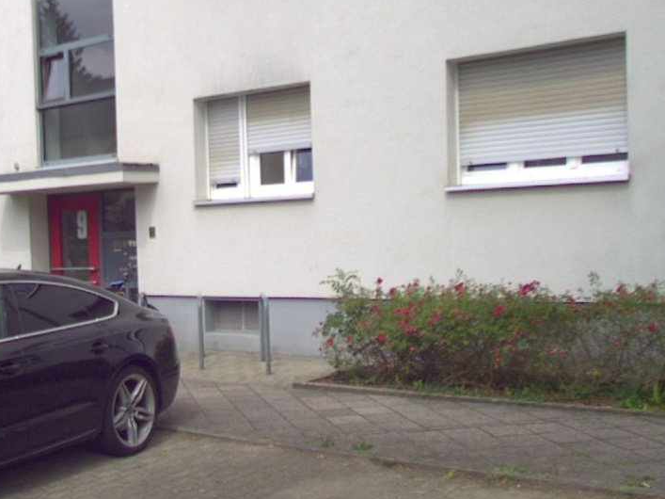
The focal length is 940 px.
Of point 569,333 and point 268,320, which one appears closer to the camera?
point 569,333

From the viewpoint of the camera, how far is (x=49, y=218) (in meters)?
13.9

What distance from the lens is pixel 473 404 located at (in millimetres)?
8436

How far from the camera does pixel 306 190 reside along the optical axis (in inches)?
453

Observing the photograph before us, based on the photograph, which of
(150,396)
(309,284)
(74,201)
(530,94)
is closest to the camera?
(150,396)

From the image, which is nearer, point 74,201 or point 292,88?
point 292,88

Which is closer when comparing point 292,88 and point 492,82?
point 492,82

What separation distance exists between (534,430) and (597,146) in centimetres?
344

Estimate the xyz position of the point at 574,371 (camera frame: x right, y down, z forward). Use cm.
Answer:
(199, 102, 860)

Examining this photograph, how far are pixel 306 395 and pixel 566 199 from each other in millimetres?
3147

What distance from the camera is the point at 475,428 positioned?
25.1ft

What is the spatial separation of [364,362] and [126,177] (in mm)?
4181

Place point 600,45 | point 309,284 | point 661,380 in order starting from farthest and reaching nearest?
point 309,284 > point 600,45 > point 661,380

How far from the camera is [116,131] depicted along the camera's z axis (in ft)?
41.1

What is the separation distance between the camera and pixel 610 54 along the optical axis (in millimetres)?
9800

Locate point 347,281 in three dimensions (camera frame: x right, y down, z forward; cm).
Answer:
(13, 36, 1093)

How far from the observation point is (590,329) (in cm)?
898

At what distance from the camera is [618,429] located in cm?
756

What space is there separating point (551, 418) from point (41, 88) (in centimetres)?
890

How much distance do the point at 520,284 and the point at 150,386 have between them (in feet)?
14.8

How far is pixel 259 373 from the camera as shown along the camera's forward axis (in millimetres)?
10733

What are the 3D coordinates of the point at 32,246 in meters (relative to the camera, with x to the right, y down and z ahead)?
(-4.51, -0.05, 13.62)

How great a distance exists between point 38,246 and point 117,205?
201 cm
